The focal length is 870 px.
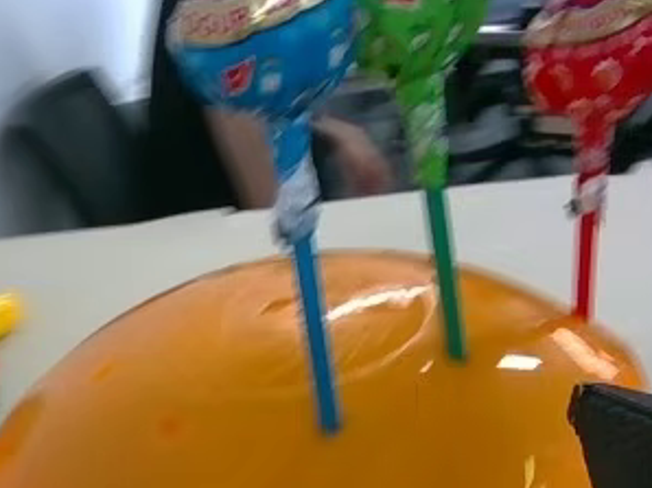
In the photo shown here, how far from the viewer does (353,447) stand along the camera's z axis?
14.2 centimetres

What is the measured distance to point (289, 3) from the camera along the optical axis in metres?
0.12

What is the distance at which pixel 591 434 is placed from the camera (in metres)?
0.10

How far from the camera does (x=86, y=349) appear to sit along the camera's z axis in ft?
0.64

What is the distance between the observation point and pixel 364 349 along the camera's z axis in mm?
165
